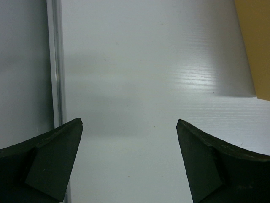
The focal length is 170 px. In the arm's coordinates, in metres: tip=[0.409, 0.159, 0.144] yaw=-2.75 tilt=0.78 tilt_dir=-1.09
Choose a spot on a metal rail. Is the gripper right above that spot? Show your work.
Metal rail: pixel (57, 63)
Going straight down, the gripper lands at: (138, 105)
Offset right in the image ≈ -0.136 m
Offset up in the image ≈ 0.071 m
Image right, in the arm's axes = (cos(yaw), sin(yaw)) = (cos(-2.75), sin(-2.75)) = (-0.924, -0.382)
Image up, in the arm's axes = (-sin(yaw), cos(yaw)) = (0.382, -0.924)
Move = offset right * image right + offset up * image up = -0.136 * (-0.924, -0.382) + 0.071 * (0.382, -0.924) = (0.153, -0.014) m
Goal = tip + move = (0.409, 0.159) + (0.153, -0.014) = (0.562, 0.145) m
Distance to move = sqrt(0.153^2 + (-0.014)^2) = 0.154 m
Lined up (within 0.02 m)? 0.154 >= 0.02, so no
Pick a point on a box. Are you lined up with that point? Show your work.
Box: pixel (258, 42)
Going straight down, the gripper lands at: (138, 105)
Offset right in the image ≈ 0.169 m
Offset up in the image ≈ 0.092 m
Image right, in the arm's axes = (cos(yaw), sin(yaw)) = (cos(-2.75), sin(-2.75)) = (-0.924, -0.382)
Image up, in the arm's axes = (-sin(yaw), cos(yaw)) = (0.382, -0.924)
Move = offset right * image right + offset up * image up = 0.169 * (-0.924, -0.382) + 0.092 * (0.382, -0.924) = (-0.121, -0.150) m
Goal = tip + move = (0.409, 0.159) + (-0.121, -0.150) = (0.288, 0.009) m
Distance to move = sqrt((-0.121)^2 + (-0.150)^2) = 0.193 m
Lined up (within 0.02 m)? 0.193 >= 0.02, so no
